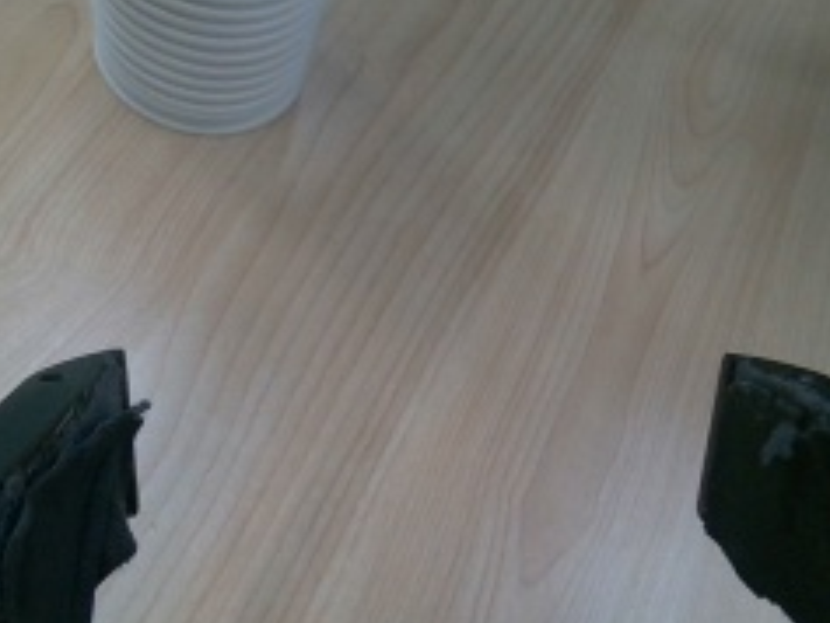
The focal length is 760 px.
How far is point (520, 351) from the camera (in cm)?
24.9
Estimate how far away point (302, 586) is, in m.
0.204
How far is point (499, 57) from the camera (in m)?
0.299
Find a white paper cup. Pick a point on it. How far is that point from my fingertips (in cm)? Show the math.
Where the fingertips would meet: at (408, 435), depth ≈ 11.4 cm
White paper cup: at (204, 26), depth ≈ 21.2 cm
Forward = object depth − fingertip depth = 21.2 − 11.4 = 9.8 cm
Right of the fingertips ≈ -4.8 cm
Down from the fingertips ≈ -10.8 cm
Straight-line distance = √(forward² + right² + down²) = √(9.8² + (-4.8)² + (-10.8)²) = 15.4 cm
